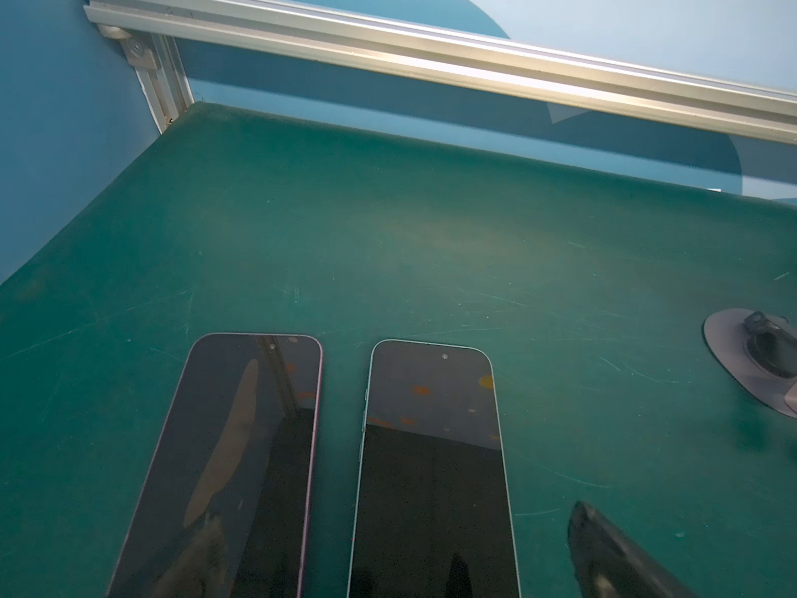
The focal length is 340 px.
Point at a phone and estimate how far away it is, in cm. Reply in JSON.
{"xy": [434, 535], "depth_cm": 15.1}
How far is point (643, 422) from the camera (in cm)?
20.0
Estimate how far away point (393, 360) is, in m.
0.199
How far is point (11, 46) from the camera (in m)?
0.229
